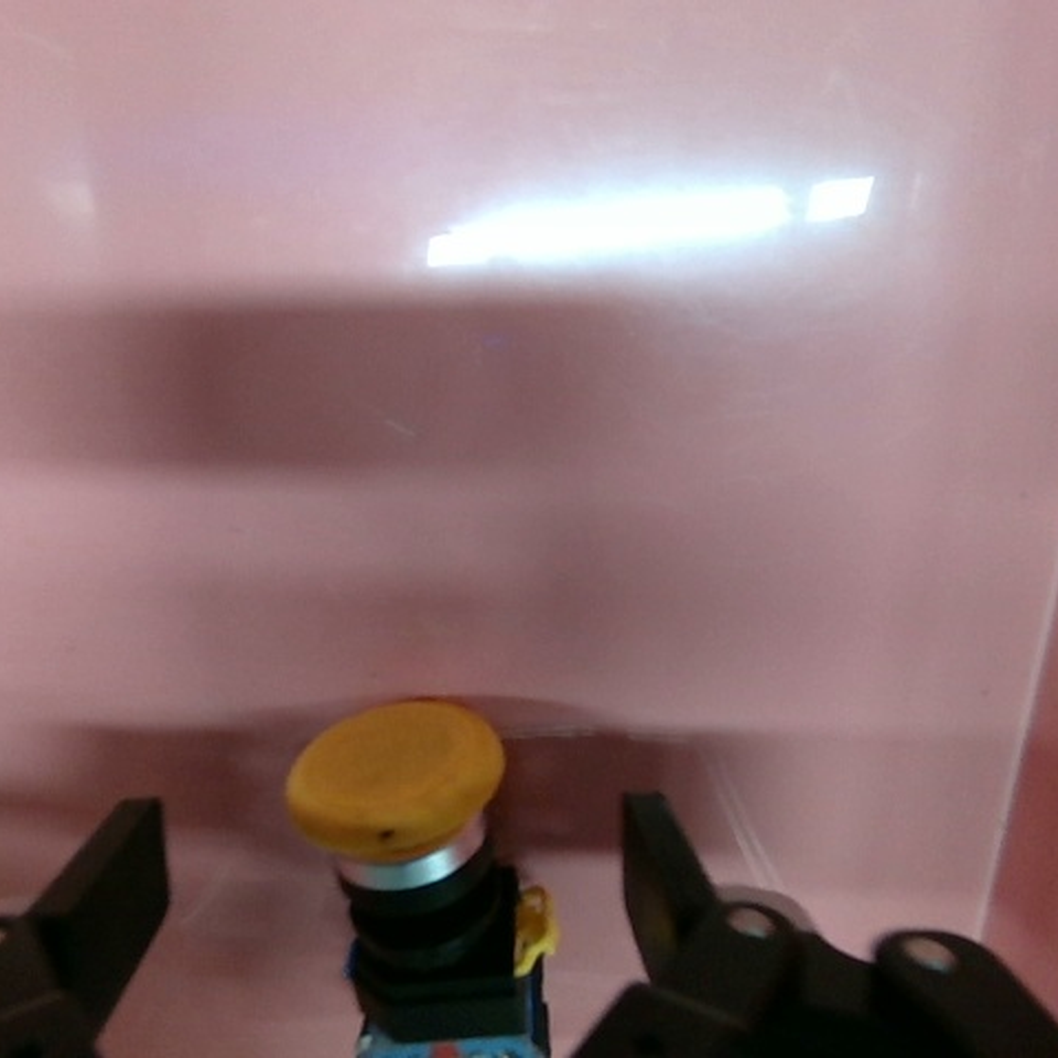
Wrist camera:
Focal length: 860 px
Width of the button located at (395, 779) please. About 1.6 inches.
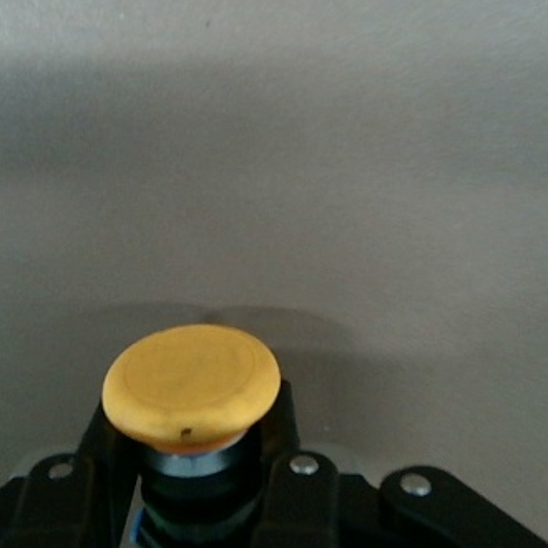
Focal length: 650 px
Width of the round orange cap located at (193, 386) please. About 1.5 inches.
